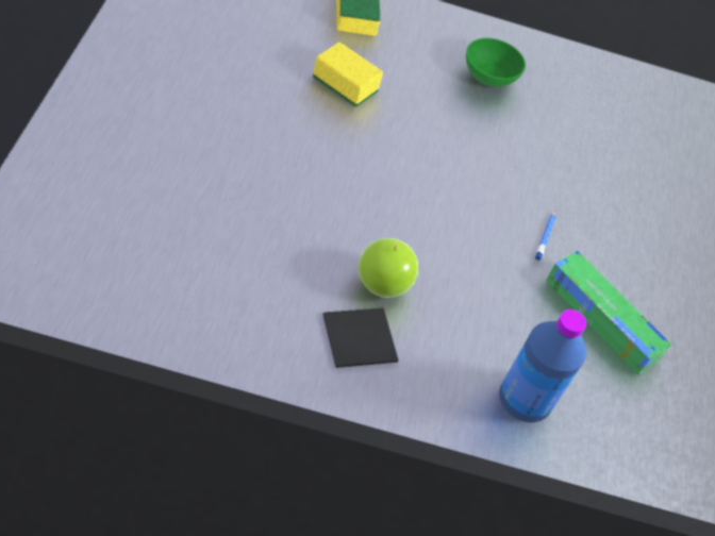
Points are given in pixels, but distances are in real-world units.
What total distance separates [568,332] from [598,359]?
8.46 inches

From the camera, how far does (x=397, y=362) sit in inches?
49.73

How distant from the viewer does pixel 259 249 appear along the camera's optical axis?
4.371 feet

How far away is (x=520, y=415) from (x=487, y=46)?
0.676 m

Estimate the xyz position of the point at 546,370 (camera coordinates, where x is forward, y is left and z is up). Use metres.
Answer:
(1.162, -0.215, -0.117)

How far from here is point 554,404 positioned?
4.035ft

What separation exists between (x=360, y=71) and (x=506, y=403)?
565 millimetres

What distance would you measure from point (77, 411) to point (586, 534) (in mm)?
526

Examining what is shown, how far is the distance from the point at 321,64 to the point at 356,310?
42.9 centimetres

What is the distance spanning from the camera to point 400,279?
50.26 inches

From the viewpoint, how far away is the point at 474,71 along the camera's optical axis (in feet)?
5.239

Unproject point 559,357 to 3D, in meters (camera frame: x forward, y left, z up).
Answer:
(1.151, -0.227, -0.101)

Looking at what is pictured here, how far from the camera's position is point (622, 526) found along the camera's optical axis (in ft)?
3.263

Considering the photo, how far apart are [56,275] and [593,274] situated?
68.7 centimetres

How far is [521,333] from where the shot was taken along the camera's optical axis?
1330 millimetres

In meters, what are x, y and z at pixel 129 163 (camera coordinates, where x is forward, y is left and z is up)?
(1.381, 0.305, 0.140)

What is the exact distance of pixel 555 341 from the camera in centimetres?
114.9

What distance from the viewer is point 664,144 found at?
1.624m
